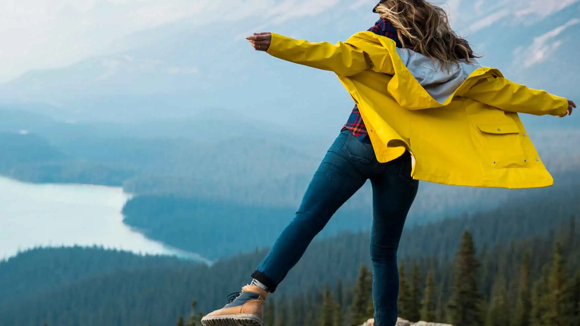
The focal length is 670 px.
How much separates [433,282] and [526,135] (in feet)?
145

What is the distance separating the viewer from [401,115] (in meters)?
5.52

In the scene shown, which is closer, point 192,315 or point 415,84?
point 415,84

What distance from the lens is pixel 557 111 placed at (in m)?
6.30

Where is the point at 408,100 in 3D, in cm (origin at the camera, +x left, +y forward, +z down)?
(-94, 541, -50)

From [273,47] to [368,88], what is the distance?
38.6 inches

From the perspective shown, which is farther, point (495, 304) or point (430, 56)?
point (495, 304)

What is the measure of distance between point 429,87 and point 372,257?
1.58m

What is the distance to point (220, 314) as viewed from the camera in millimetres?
5415

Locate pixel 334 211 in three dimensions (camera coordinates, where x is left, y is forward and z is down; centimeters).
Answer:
(-40, 620, 44)

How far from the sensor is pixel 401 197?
5744 millimetres

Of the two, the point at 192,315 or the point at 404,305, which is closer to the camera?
the point at 192,315

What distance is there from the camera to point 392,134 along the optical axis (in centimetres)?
523

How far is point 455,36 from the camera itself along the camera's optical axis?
19.1 feet

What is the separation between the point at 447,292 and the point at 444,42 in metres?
65.9

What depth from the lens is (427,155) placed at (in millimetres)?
5432

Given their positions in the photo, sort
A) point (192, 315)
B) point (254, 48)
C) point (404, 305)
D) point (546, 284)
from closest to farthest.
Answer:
point (254, 48)
point (192, 315)
point (404, 305)
point (546, 284)

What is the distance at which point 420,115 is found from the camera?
562 cm

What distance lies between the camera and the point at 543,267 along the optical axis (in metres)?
62.3

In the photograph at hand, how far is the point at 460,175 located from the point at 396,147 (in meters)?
0.60

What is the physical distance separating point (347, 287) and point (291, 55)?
74.2 metres

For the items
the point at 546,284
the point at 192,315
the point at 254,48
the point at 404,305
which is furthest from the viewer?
the point at 546,284

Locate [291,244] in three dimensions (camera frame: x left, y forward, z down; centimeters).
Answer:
(-1, 556, 67)
